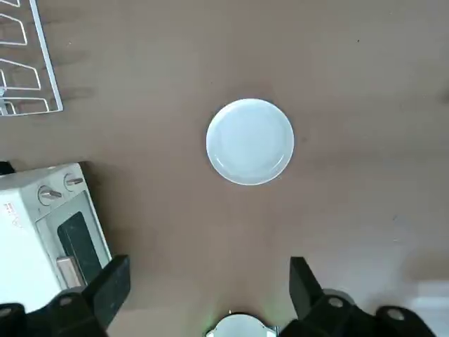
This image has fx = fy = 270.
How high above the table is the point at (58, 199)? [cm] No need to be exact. 13 centimetres
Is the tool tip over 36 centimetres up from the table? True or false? true
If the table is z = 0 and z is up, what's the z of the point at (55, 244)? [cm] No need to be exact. 17 centimetres
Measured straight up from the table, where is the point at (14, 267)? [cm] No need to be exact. 21 centimetres
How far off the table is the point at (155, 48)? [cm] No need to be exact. 0 centimetres
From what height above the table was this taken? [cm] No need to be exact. 59 centimetres
